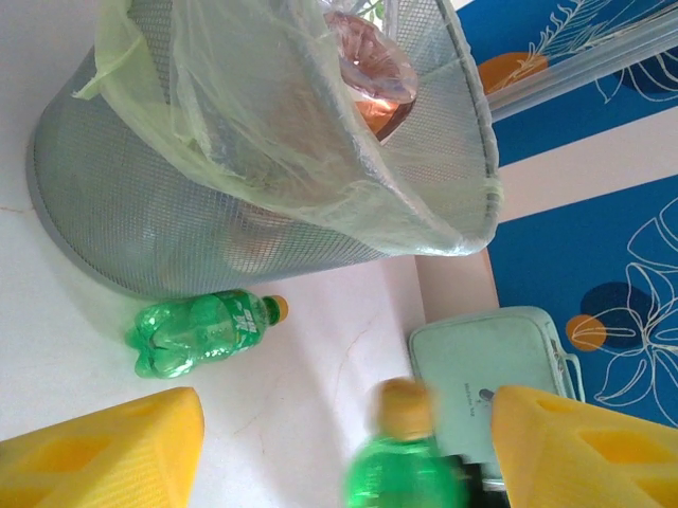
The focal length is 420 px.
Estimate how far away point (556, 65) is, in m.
0.752
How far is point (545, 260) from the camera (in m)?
0.763
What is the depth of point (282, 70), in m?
0.138
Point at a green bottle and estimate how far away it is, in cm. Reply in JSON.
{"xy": [177, 336], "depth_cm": 32.8}
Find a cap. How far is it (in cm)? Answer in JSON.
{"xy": [406, 399], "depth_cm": 20.4}
